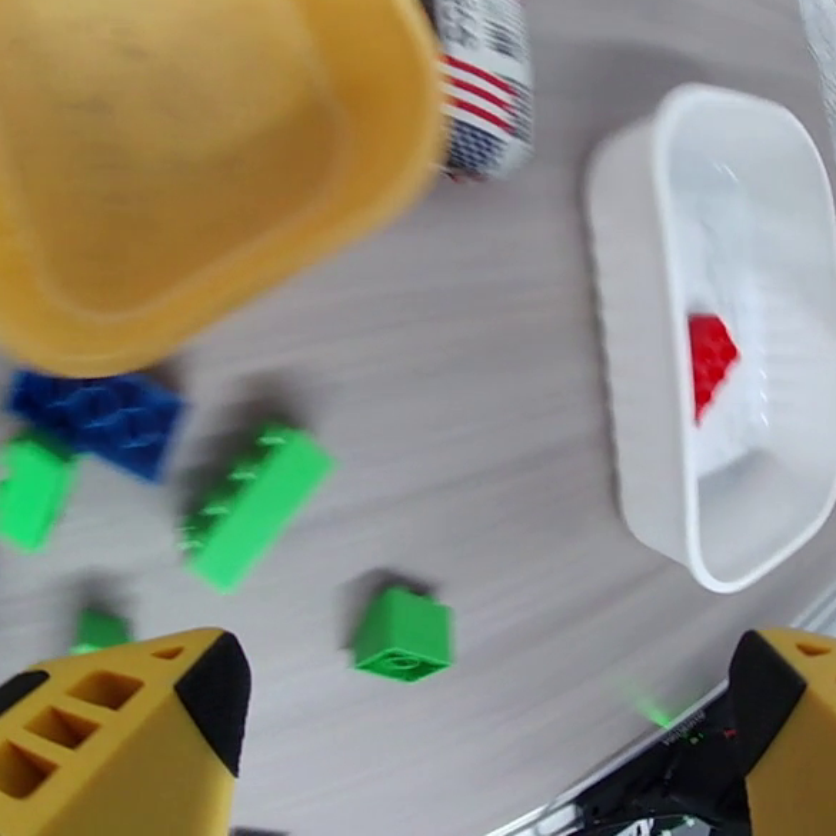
The Euclidean distance from the gripper fingertips to the yellow bin located at (167, 153) is 203 mm.
The lateral shift required before the jaws line up with the green brick located at (255, 505) is 73 mm to the left.
For the fingertips to be even with the green brick located at (255, 505), the arm must advance 94 mm.
